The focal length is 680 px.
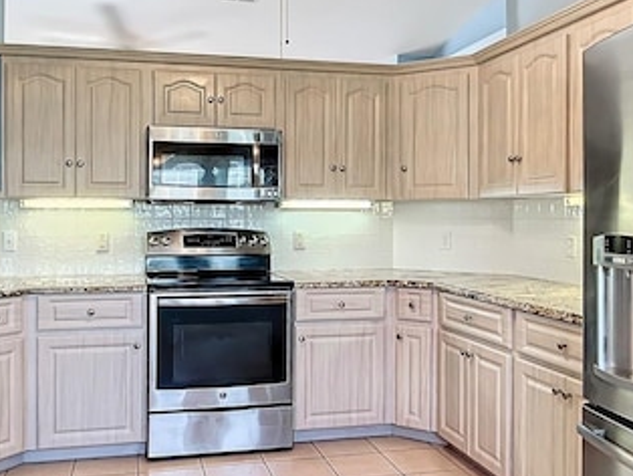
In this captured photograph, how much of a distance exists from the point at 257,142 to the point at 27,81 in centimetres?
127

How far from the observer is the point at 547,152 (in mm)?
3158

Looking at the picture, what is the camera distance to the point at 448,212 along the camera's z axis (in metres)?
4.32

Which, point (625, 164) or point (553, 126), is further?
point (553, 126)

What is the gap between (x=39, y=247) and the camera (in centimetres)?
386

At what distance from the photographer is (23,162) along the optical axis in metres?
3.56

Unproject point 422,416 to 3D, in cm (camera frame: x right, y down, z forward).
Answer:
(56, 95, 370)

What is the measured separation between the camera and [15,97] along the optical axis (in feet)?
11.6

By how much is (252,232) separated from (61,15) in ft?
8.94

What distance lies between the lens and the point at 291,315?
3605 mm

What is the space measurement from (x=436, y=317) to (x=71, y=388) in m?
1.89

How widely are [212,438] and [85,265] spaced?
4.17 feet

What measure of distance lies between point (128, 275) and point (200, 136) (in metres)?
0.93

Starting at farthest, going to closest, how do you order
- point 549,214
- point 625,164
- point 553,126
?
point 549,214 → point 553,126 → point 625,164

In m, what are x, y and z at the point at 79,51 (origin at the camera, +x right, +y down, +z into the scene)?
(-1.28, -1.01, 3.59)

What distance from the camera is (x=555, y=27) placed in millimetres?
3102

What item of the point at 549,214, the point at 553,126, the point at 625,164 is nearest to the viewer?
the point at 625,164

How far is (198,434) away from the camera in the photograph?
3.46m

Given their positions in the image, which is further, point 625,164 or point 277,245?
point 277,245

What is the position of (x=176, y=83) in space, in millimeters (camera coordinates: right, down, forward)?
(-794, -871, 3778)

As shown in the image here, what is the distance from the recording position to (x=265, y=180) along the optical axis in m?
3.86

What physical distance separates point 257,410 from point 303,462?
35 cm
